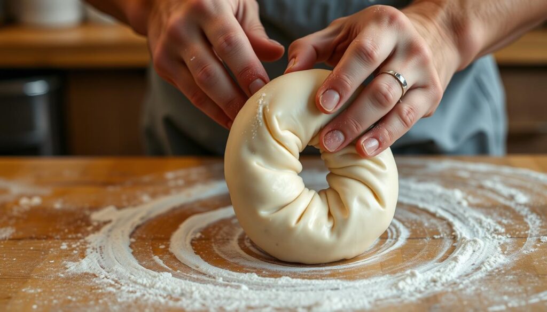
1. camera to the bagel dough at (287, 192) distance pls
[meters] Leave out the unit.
0.748
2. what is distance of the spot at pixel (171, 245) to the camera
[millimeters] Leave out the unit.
804
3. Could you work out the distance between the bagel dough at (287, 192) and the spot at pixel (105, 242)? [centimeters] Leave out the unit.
17.3
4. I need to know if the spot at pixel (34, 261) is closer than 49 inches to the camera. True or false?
True
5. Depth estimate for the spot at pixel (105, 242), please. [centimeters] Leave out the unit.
81.2
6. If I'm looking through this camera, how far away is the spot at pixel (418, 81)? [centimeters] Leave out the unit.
75.2
